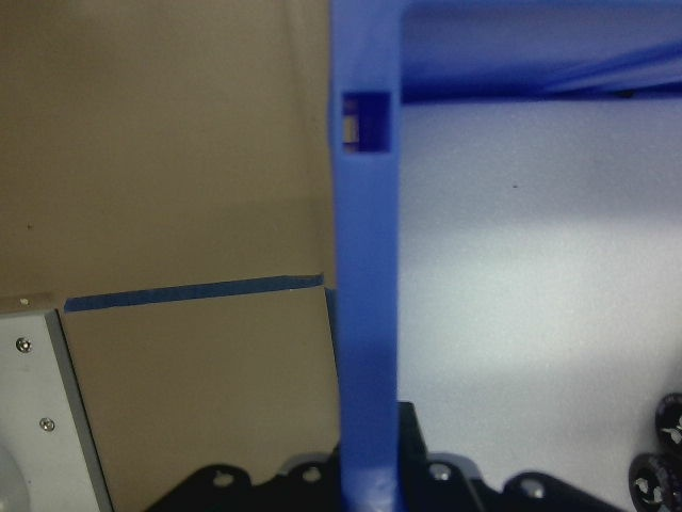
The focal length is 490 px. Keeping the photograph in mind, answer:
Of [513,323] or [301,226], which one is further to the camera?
[301,226]

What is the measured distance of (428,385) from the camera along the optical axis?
0.231 meters

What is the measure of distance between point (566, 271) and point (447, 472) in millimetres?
140

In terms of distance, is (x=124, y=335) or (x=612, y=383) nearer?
(x=612, y=383)

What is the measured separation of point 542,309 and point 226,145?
0.206 m

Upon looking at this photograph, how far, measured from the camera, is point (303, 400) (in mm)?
345

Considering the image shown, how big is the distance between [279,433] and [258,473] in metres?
0.037

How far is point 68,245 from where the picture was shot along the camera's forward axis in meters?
0.327

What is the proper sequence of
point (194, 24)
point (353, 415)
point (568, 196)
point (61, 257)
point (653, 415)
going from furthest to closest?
point (61, 257)
point (194, 24)
point (653, 415)
point (568, 196)
point (353, 415)

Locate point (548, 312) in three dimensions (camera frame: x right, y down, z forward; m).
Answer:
(0.093, 0.026, 0.226)

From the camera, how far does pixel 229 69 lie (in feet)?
0.976

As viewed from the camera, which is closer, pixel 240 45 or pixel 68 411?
pixel 240 45

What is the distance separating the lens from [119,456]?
0.362m

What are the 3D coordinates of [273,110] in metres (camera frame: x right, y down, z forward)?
(-0.044, -0.089, 0.302)

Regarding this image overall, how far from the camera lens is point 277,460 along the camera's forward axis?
357 millimetres

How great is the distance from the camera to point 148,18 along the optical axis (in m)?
0.292

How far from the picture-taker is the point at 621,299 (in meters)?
0.226

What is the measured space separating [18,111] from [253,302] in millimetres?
189

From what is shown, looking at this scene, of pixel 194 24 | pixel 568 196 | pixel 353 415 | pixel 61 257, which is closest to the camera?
pixel 353 415

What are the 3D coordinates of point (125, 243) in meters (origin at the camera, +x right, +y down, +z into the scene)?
(-0.145, -0.008, 0.325)

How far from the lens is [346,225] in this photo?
82 millimetres

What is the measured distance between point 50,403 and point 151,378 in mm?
72
